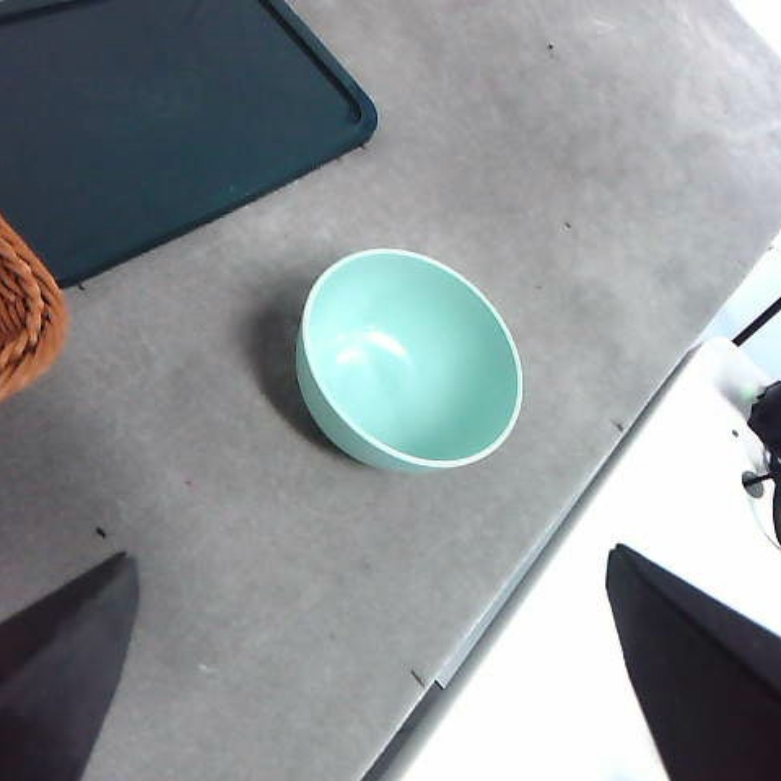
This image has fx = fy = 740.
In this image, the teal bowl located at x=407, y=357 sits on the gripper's right.
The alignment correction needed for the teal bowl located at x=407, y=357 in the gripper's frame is 2 cm right and 6 cm down.
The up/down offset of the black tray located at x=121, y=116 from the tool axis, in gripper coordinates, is 7 cm up.
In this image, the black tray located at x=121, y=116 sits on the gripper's left.
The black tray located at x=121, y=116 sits 41 cm from the camera.
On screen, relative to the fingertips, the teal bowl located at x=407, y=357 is higher.
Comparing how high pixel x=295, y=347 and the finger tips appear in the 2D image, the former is higher.
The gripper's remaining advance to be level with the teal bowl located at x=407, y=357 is 30 cm.
